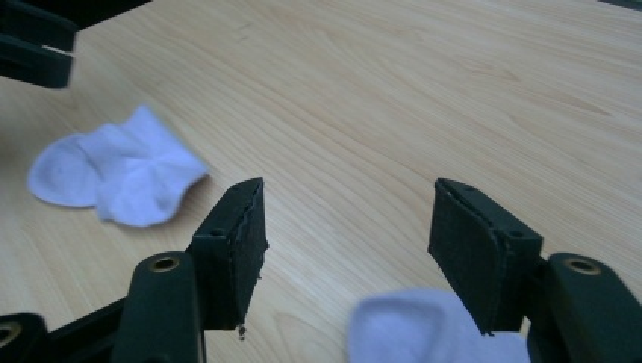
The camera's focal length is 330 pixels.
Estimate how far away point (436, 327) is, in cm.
16.3
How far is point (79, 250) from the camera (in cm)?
20.5
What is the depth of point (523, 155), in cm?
23.4
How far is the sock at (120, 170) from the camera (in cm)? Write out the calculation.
Physical size: about 7.9 cm
Opposite edges: (85, 206), (164, 127)
Size in pixels = sqrt((164 - 85)^2 + (206 - 127)^2) = 112 px
Depth = focal length * physical size / size in pixels = 330 * 7.9 / 112 = 23.3 cm
